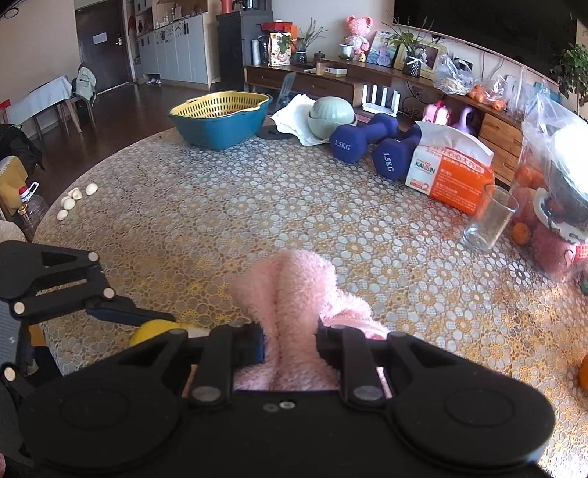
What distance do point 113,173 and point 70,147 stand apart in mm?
2615

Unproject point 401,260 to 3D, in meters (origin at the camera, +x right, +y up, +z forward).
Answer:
(0.123, -0.011, 0.282)

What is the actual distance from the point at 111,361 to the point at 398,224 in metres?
0.331

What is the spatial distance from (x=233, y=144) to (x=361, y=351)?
1.507 feet

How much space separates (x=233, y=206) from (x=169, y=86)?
396.8 cm

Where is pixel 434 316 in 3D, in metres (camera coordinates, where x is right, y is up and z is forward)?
(0.140, -0.063, 0.233)

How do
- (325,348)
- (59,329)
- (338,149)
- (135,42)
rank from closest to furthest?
(325,348) < (59,329) < (338,149) < (135,42)

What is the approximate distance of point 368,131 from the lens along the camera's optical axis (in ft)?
1.385

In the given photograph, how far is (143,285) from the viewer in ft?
0.842

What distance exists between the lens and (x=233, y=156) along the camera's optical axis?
17.39 inches

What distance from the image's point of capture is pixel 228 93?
0.509 meters

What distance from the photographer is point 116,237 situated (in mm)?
307

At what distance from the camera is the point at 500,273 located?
0.266 meters

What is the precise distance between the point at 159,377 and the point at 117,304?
117mm

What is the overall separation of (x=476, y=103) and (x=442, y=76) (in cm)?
23.1

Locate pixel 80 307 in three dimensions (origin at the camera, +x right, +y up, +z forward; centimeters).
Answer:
(-12.6, -3.4, 12.7)

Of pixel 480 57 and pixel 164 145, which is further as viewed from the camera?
pixel 480 57

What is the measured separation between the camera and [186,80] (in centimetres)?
282.4

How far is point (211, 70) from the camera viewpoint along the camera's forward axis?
8.096 feet

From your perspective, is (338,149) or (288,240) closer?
(288,240)

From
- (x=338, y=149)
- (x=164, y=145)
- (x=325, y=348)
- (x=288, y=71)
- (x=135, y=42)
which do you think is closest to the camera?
(x=325, y=348)

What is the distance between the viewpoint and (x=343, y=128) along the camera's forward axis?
15.64 inches

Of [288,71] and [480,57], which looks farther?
[288,71]
